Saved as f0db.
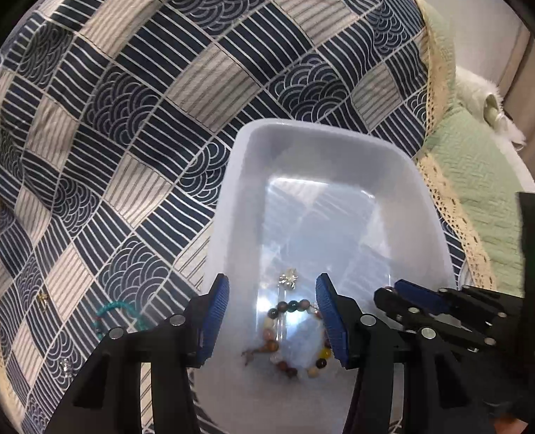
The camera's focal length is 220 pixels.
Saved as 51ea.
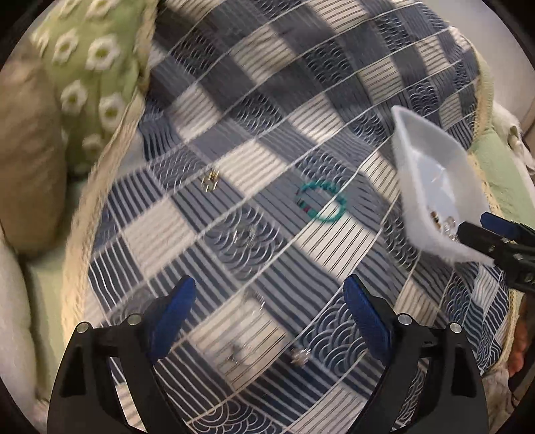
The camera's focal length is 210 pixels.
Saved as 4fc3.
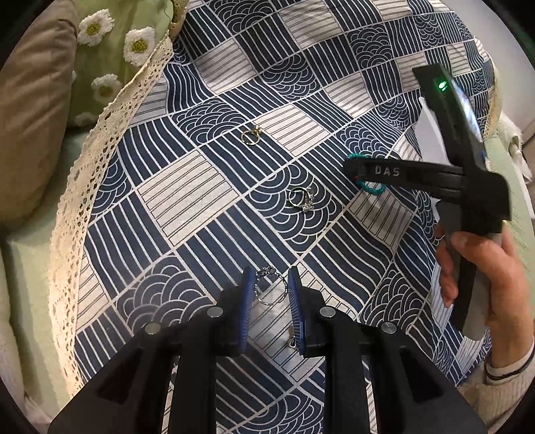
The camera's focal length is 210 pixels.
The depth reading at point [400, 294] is 0.170 m.
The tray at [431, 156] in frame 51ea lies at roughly 0.317 m from the camera.
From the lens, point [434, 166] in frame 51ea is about 0.312 m away.
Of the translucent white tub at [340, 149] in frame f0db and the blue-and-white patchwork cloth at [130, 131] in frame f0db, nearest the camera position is the blue-and-white patchwork cloth.
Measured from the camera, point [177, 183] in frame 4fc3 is 0.174 m away.
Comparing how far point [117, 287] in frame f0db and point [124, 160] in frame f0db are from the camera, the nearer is point [117, 287] in frame f0db.
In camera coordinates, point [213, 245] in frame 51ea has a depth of 0.212 m.
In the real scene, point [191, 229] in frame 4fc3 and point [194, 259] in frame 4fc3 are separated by 0.026 m, point to point.
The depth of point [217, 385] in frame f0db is 0.095 m.
